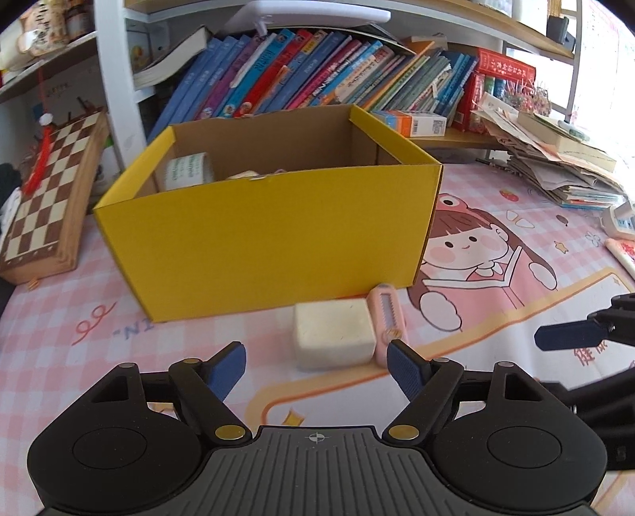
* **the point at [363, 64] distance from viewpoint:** 42.1 cm
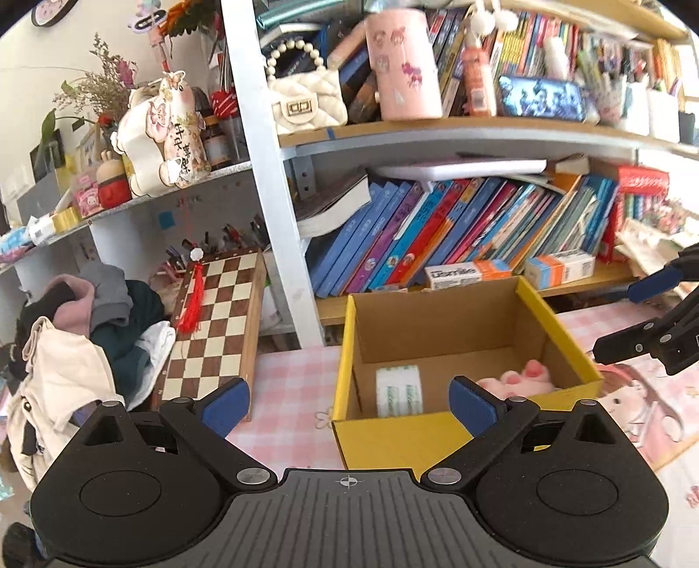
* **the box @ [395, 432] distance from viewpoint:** 24.1 cm
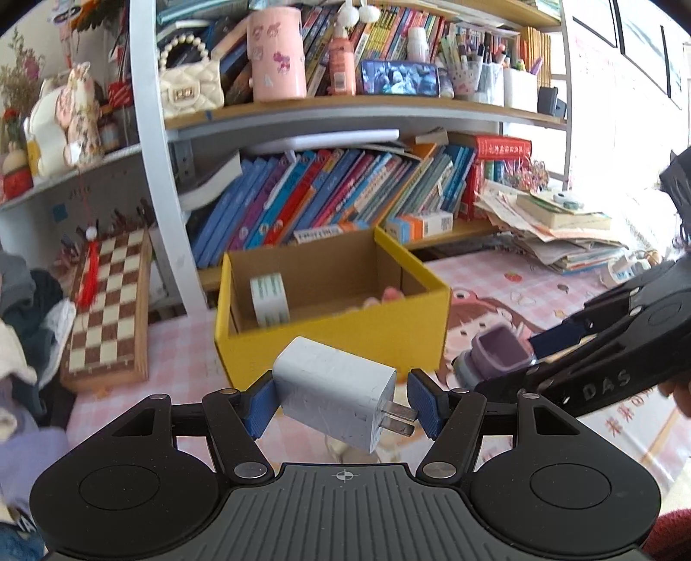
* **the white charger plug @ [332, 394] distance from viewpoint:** 12.1 cm
